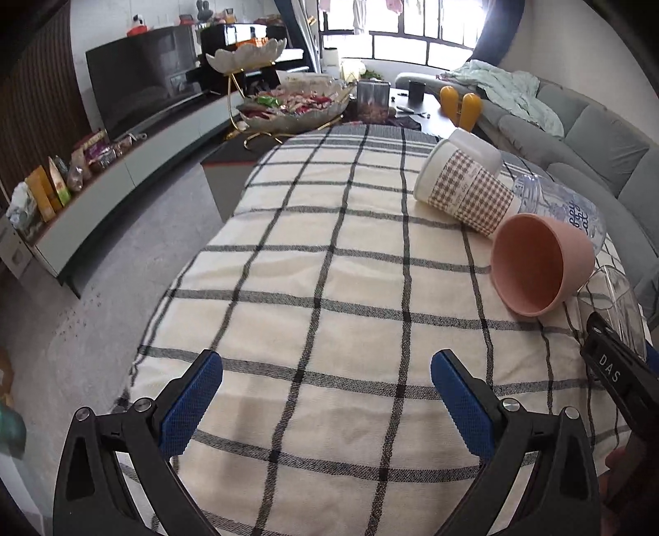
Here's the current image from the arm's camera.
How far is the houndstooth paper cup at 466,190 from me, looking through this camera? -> That's 182 mm.
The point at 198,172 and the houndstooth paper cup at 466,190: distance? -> It's about 1659 mm.
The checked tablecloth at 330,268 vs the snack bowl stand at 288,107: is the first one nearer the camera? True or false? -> true
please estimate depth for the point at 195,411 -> I'd estimate 76 mm.
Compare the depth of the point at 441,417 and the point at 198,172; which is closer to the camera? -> The point at 441,417, it seems.
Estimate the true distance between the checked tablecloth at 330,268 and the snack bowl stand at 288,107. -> Around 516 mm, point to point.
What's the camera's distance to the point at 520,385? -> I'd say 121 mm.
